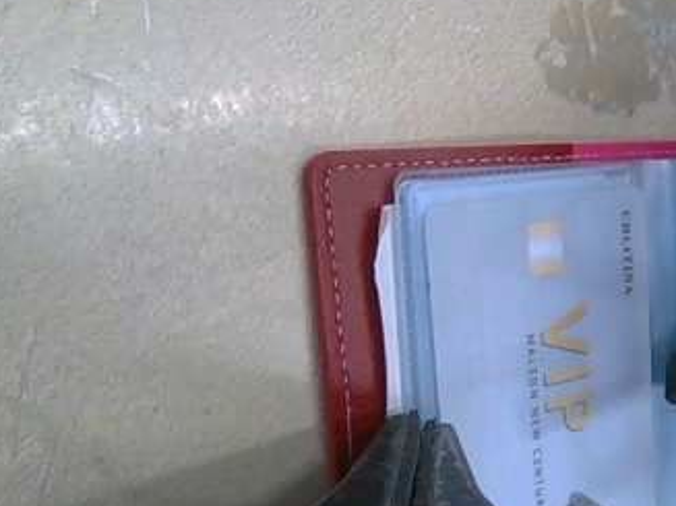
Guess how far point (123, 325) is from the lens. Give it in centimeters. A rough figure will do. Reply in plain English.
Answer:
Looking through the camera, point (123, 325) is about 13 cm away.
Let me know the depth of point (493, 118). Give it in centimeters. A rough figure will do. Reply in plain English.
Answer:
Point (493, 118) appears at a camera distance of 16 cm.
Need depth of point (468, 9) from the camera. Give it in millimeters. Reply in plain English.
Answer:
Looking through the camera, point (468, 9) is about 159 mm away.
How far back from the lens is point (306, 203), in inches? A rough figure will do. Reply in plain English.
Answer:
The z-distance from the camera to point (306, 203) is 6 in.
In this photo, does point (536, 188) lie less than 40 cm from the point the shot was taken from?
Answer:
Yes.
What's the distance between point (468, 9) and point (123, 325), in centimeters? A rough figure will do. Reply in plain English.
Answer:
Between point (468, 9) and point (123, 325), the distance is 9 cm.
